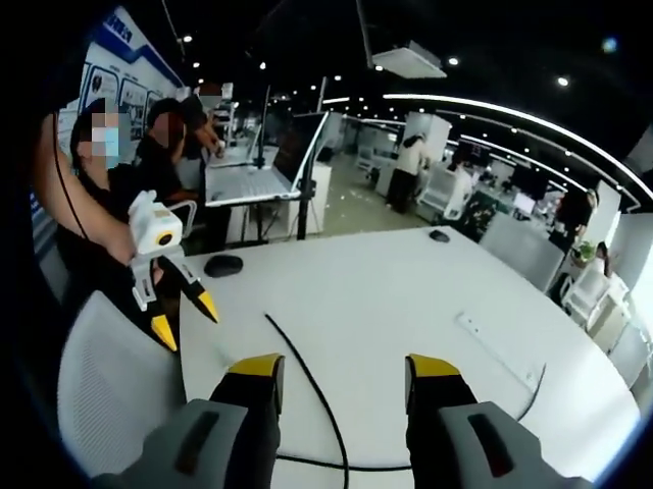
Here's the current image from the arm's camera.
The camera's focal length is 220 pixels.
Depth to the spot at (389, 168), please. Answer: 392.7 cm
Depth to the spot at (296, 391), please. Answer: 27.3 cm
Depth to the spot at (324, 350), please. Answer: 34.9 cm
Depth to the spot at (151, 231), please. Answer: 18.8 cm
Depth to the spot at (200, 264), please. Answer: 47.5 cm
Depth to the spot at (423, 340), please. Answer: 39.5 cm
